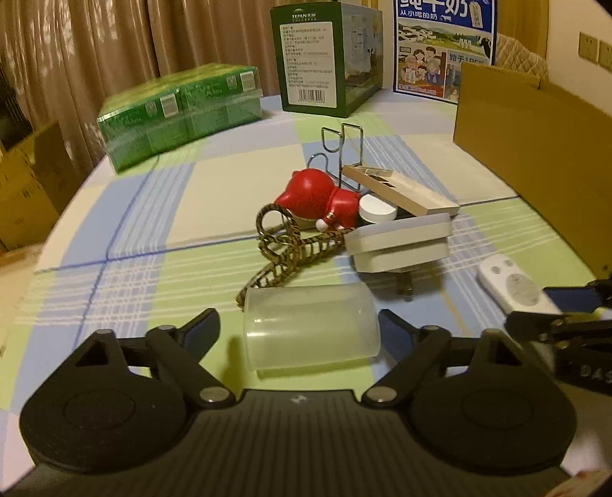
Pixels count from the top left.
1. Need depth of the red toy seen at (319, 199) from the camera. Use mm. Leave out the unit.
227
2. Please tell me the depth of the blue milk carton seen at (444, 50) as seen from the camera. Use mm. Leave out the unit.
437
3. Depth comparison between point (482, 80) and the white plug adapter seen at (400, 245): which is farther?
point (482, 80)
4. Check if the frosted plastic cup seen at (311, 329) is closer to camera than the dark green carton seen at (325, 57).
Yes.
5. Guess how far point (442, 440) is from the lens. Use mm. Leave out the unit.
42
